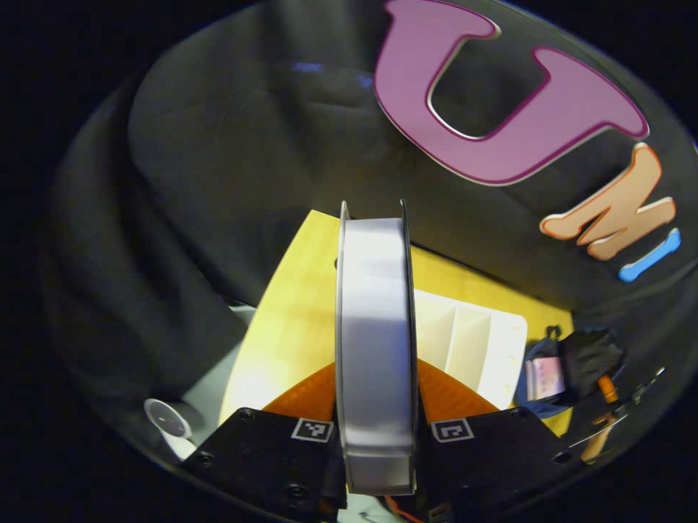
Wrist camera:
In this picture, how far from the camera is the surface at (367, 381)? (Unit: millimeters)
91
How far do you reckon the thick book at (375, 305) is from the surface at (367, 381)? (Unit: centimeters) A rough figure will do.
4
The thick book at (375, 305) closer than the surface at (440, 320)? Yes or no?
yes
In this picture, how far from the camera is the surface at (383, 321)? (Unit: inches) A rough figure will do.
4
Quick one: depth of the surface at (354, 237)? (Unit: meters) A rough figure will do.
0.13
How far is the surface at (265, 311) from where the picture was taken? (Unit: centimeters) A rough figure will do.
43
